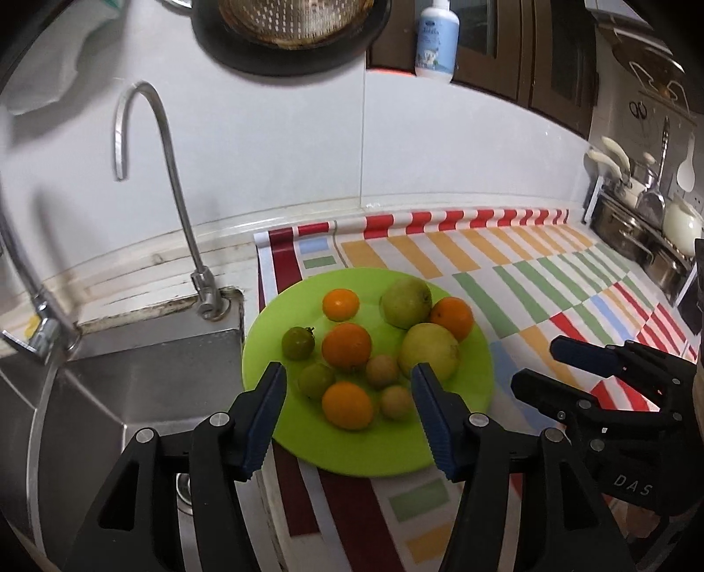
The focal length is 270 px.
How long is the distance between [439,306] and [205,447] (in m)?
0.213

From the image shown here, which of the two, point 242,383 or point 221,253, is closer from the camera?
point 242,383

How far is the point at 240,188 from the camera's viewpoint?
0.311 m

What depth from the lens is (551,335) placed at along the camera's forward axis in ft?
0.848

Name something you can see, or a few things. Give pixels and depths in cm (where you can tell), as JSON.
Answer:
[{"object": "large orange", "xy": [346, 346], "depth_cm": 20.8}, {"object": "lime green plate", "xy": [475, 383], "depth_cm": 20.2}, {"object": "small brown fruit", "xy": [396, 401], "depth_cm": 18.0}, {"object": "steel sink", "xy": [110, 396]}]

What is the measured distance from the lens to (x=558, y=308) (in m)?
0.293

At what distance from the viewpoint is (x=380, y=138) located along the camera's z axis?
1.059 ft

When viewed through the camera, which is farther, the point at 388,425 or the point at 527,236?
the point at 527,236

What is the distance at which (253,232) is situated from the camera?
34.3cm

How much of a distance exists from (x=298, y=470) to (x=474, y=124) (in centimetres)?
50.0

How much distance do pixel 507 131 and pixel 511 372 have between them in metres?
0.412

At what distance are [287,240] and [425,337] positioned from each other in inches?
9.58

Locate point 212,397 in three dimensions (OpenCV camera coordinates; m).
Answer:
(-0.132, 0.096, 0.226)

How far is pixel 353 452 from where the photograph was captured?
0.163 metres

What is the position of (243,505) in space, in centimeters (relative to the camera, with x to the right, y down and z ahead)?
(-7.7, 15.2, 14.4)

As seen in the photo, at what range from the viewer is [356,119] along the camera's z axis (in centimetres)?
29.5

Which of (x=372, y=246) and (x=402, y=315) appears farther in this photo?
(x=372, y=246)

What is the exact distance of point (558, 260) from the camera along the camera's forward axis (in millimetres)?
391
